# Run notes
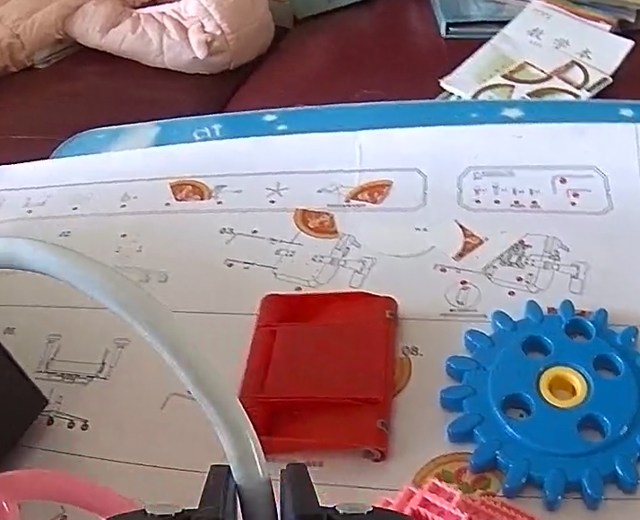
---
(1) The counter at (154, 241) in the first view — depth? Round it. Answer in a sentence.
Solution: Seen from the camera, the counter at (154, 241) in the first view lies at a depth of 46 centimeters.
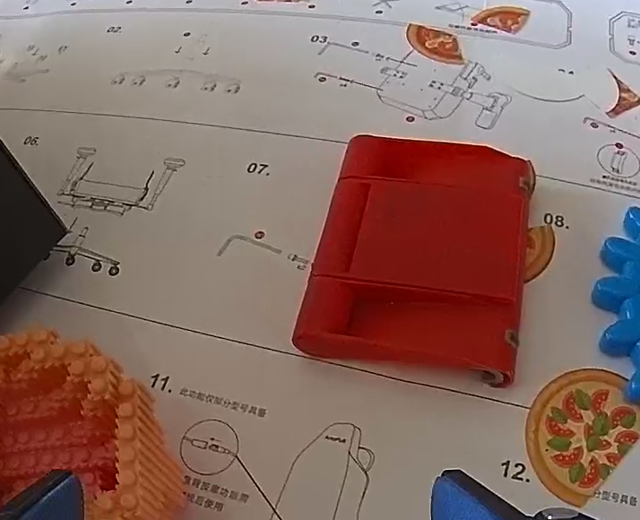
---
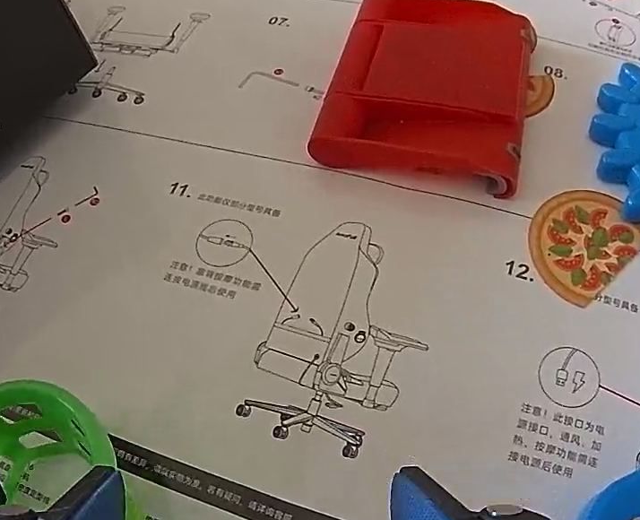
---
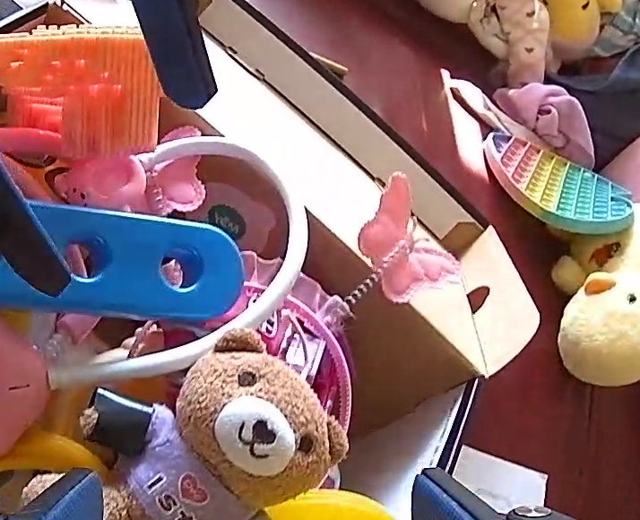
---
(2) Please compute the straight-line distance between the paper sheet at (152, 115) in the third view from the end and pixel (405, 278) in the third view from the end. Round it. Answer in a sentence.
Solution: The 3D distance between the paper sheet at (152, 115) in the third view from the end and pixel (405, 278) in the third view from the end comes to 17 centimeters.
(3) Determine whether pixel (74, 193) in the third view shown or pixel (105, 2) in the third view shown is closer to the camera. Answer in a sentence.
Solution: In the comparison between pixel (74, 193) in the third view shown and pixel (105, 2) in the third view shown, the closer to the camera is pixel (74, 193) in the third view shown.
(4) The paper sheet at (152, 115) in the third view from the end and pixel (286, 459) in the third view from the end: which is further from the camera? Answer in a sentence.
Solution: Between the paper sheet at (152, 115) in the third view from the end and pixel (286, 459) in the third view from the end, the one lying at greater depth is the paper sheet at (152, 115) in the third view from the end.
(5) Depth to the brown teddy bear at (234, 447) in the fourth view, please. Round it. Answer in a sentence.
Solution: The distance from the camera to the brown teddy bear at (234, 447) in the fourth view is 21 centimeters.
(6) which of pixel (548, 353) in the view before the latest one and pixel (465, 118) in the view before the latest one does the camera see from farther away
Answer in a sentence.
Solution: Comparing pixel (465, 118) in the view before the latest one and pixel (548, 353) in the view before the latest one, the more distant object is pixel (465, 118) in the view before the latest one.
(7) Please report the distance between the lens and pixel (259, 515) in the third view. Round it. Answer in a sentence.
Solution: The image puts pixel (259, 515) in the third view at a depth of 19 centimeters.
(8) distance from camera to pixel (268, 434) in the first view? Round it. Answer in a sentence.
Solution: The depth at pixel (268, 434) in the first view is 33 centimeters.
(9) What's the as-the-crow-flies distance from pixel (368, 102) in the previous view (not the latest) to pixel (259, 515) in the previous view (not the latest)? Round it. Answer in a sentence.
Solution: The estimated distance from pixel (259, 515) in the previous view (not the latest) to pixel (368, 102) in the previous view (not the latest) is 16 centimeters.
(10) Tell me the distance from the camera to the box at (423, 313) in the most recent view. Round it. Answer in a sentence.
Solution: The distance between the camera and the box at (423, 313) in the most recent view comes out to 35 centimeters.
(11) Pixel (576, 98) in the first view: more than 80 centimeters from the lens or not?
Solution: No.
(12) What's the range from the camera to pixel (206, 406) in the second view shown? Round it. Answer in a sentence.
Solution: Relative to the camera, pixel (206, 406) in the second view shown sits at a depth of 24 centimeters.
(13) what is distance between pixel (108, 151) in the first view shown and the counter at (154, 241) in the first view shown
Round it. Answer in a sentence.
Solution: The straight-line distance between pixel (108, 151) in the first view shown and the counter at (154, 241) in the first view shown is 16 centimeters.
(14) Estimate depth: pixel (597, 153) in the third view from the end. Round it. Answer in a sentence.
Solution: The z-distance from the camera to pixel (597, 153) in the third view from the end is 29 centimeters.
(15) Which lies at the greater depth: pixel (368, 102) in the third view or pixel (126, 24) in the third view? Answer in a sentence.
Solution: Seen from the camera, of pixel (368, 102) in the third view and pixel (126, 24) in the third view the further one is pixel (126, 24) in the third view.
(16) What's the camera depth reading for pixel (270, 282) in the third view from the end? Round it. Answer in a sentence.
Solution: Pixel (270, 282) in the third view from the end lies at roughly 27 centimeters from the camera.
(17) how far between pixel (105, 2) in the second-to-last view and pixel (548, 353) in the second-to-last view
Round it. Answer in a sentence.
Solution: Pixel (105, 2) in the second-to-last view and pixel (548, 353) in the second-to-last view are 29 centimeters apart.
